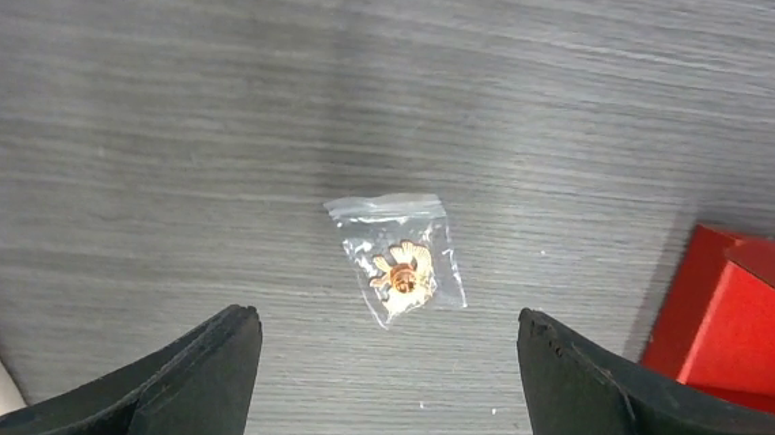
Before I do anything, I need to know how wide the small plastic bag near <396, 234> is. 0.039 meters
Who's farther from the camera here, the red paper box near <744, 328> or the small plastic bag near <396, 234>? the red paper box
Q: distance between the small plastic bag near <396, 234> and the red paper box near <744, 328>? 0.174 meters
